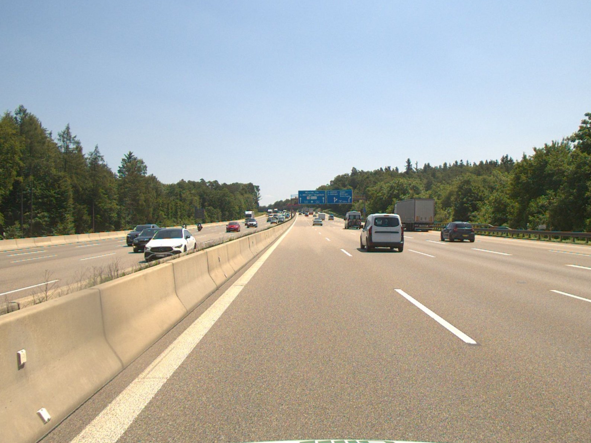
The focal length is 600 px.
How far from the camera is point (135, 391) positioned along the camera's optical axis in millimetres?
5376

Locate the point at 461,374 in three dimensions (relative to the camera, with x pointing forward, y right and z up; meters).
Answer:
(5.87, 1.64, -1.43)

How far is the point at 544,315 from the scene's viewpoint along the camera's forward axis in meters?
9.85

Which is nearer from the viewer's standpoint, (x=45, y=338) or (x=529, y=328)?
(x=45, y=338)

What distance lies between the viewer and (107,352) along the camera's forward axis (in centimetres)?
590

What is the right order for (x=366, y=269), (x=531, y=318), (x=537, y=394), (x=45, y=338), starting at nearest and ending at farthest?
1. (x=45, y=338)
2. (x=537, y=394)
3. (x=531, y=318)
4. (x=366, y=269)

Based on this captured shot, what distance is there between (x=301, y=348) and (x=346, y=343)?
2.05ft

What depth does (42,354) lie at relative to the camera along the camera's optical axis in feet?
15.1

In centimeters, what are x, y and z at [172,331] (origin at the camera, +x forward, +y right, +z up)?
(816, -165, -141)

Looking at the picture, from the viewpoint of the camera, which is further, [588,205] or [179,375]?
[588,205]

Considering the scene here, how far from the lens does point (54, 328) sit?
15.9ft

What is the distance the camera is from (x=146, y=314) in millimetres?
7593

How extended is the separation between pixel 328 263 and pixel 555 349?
13678 millimetres

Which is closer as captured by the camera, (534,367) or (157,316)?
(534,367)

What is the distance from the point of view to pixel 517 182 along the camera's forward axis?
6832cm

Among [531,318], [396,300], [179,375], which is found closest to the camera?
[179,375]

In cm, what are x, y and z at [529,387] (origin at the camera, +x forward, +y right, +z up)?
(545, 215, -145)

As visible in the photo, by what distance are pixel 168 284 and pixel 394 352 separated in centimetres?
375

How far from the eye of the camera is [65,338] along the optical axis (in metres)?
5.09

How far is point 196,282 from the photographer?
11.3 metres

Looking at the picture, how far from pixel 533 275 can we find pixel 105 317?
549 inches

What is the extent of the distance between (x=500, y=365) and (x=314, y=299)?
5.55 meters

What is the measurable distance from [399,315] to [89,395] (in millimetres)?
5809
